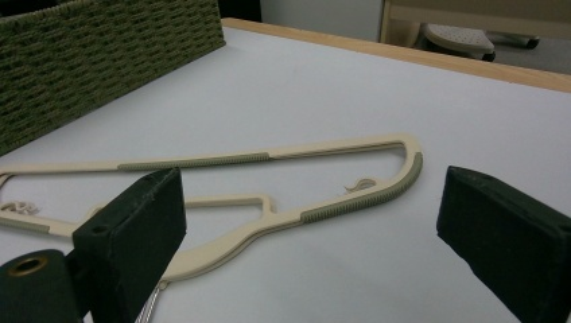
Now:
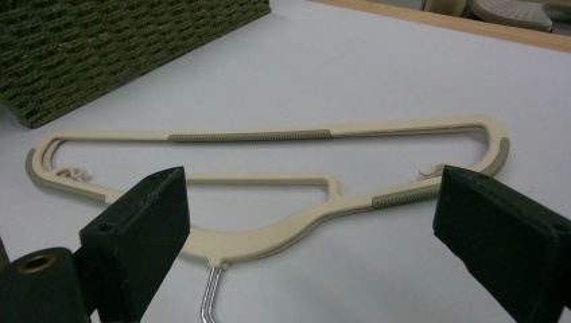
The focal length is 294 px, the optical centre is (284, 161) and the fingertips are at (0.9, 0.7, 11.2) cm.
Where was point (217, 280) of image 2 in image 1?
[154, 299]
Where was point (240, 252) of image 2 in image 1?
[177, 271]
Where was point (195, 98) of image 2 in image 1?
[147, 129]
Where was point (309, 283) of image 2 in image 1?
[240, 296]
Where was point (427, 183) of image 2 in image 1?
[350, 196]
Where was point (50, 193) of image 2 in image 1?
out of view
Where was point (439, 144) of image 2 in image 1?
[366, 161]
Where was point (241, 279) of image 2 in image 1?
[178, 297]
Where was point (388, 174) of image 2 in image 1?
[319, 190]
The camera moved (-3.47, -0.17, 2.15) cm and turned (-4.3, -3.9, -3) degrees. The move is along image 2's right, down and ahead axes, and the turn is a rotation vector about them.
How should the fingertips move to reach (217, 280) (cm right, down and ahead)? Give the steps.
In image 1: (154, 299)
Lens distortion: small
With the camera's turn undone = (154, 299) rotated by (4.3, 3.9, 3) degrees = (175, 264)
Shift in x = 175 − 217 = -42 px
Pixels from centre = 175 − 284 = -109 px
Depth = (focal length × move right − pixels from centre × move ahead) / shift = (294 × (-3.47) − (-109) × 2.15) / (-42) = (-1020.18 − (-234.35)) / (-42) = -785.83 / (-42) = 18.7 cm
Right of the camera = (x − centre x) × depth / focal length = (217 − 284) × 18.7 / 294 = -4.3 cm
Down from the camera = (y − centre y) × depth / focal length = (280 − 161) × 18.7 / 294 = 7.6 cm
From the fingertips = (right, down, depth) − fingertips = (-4.3, 7.6, 18.7) − (0.9, 0.7, 11.2) = (-5.2, 6.9, 7.5) cm
Between the fingers? no
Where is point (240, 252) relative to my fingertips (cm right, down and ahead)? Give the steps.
In image 1: (177, 271)
Lens distortion: small
With the camera's turn undone = (177, 271) rotated by (4.3, 3.9, 3) degrees = (197, 239)
Shift in x = 197 − 240 = -43 px
Pixels from centre = 197 − 284 = -87 px
Depth = (focal length × move right − pixels from centre × move ahead) / shift = (294 × (-3.47) − (-87) × 2.15) / (-43) = (-1020.18 − (-187.05)) / (-43) = -833.13 / (-43) = 19.4 cm
Right of the camera = (x − centre x) × depth / focal length = (240 − 284) × 19.4 / 294 = -2.9 cm
Down from the camera = (y − centre y) × depth / focal length = (252 − 161) × 19.4 / 294 = 6.0 cm
From the fingertips = (right, down, depth) − fingertips = (-2.9, 6.0, 19.4) − (0.9, 0.7, 11.2) = (-3.8, 5.3, 8.2) cm
Between the fingers? no
